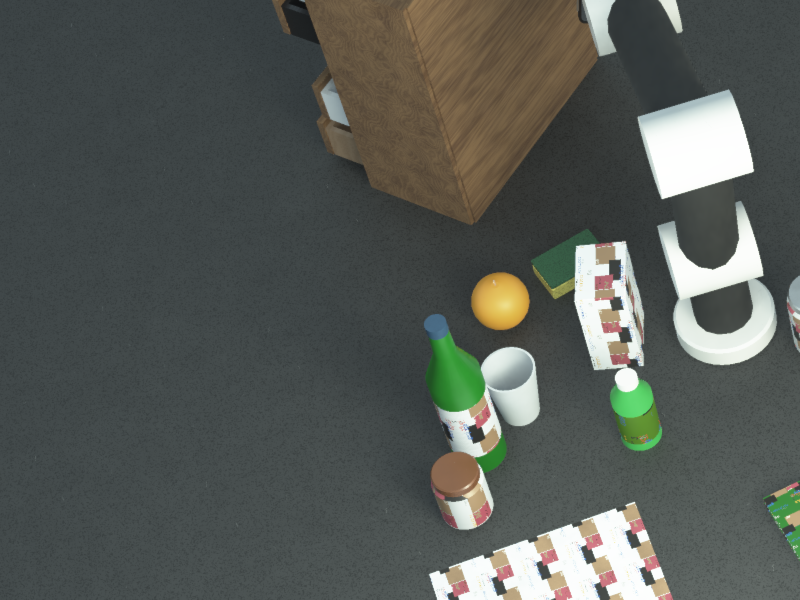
<question>From the sponge at column 561, row 264, how far is the bottle at column 462, row 398?</question>
<answer>I get 0.38 meters.</answer>
<question>What's the camera's distance to the bottle at column 462, row 398?</question>
<answer>I'd estimate 3.83 meters.</answer>
<question>Find the depth of the sponge at column 561, row 264.</question>
<answer>The camera is 4.13 meters from the sponge at column 561, row 264.</answer>
<question>How much distance separates the camera from the spot at pixel column 19, row 577?</question>
<answer>Around 4.04 meters.</answer>
<question>Depth estimate for the cup at column 512, row 384, please.</question>
<answer>The depth is 4.02 meters.</answer>
<question>Camera distance of the spot at pixel column 232, row 237?</question>
<answer>About 4.34 meters.</answer>
<question>How far does the spot at pixel column 337, row 197 lie from the point of view of this shot?</question>
<answer>About 4.34 meters.</answer>
<question>At what distance from the camera does the spot at pixel column 629, row 533 appear?</question>
<answer>Close to 3.86 meters.</answer>
